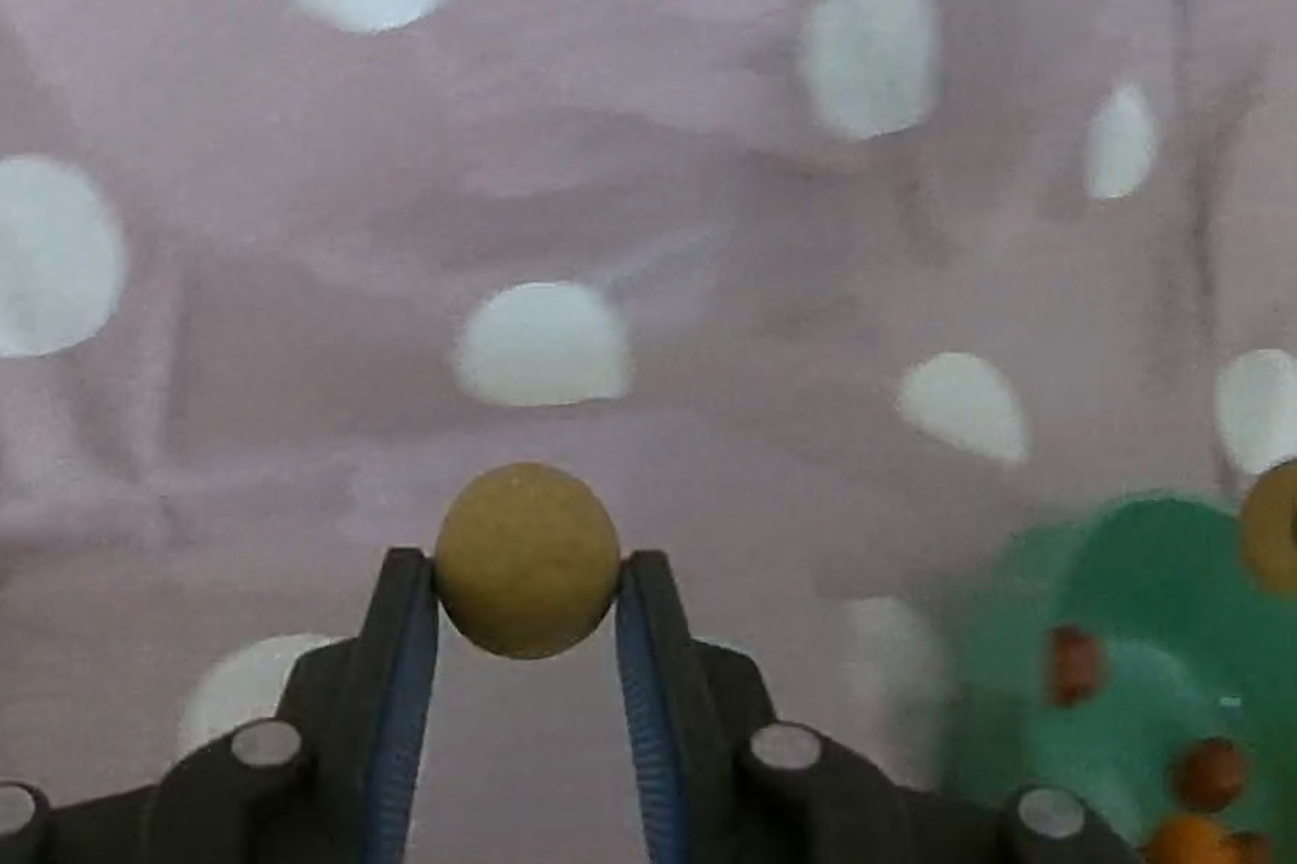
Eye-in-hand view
the small round yellow-brown fruit span across - 25 millimetres
distance the small round yellow-brown fruit seen at (530,562) to the pink dotted cloth seen at (246,223) - 230 millimetres
greater camera distance (the small round yellow-brown fruit, the pink dotted cloth) - the pink dotted cloth
